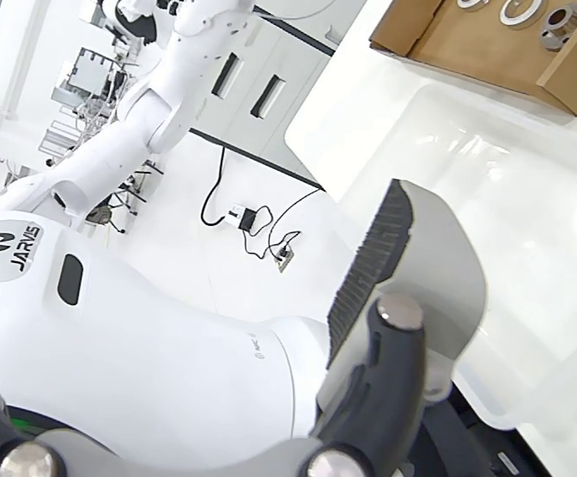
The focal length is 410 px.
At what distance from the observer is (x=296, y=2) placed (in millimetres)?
990

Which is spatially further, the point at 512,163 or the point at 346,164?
the point at 346,164

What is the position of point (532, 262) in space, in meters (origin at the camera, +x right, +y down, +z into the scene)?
(0.227, 0.023, 0.448)

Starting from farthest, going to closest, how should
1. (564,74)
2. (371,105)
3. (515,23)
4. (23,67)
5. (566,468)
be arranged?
1. (23,67)
2. (371,105)
3. (515,23)
4. (564,74)
5. (566,468)

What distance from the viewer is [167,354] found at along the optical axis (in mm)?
405

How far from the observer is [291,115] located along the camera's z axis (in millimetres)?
1158

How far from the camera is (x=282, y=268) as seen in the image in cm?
208.4

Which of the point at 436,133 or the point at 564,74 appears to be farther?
the point at 436,133

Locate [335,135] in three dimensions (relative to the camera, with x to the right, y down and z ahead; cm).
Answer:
(7.6, -18.5, 77.6)

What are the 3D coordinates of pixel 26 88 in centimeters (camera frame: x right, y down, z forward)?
(-376.5, -212.1, 508.9)

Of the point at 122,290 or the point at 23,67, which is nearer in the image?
the point at 122,290

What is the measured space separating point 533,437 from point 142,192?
4.41m

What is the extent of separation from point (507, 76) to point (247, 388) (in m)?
0.47

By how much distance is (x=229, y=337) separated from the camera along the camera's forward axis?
48.3 cm

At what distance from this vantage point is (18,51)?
4.88m

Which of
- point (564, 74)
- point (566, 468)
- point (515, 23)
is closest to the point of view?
point (566, 468)

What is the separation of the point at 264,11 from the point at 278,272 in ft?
4.42

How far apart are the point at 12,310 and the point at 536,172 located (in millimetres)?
518

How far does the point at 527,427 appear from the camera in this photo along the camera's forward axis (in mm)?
408

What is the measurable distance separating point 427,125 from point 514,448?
1.130 ft

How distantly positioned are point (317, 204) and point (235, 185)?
103.1 cm

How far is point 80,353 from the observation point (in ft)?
1.08

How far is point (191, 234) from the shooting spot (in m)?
3.21
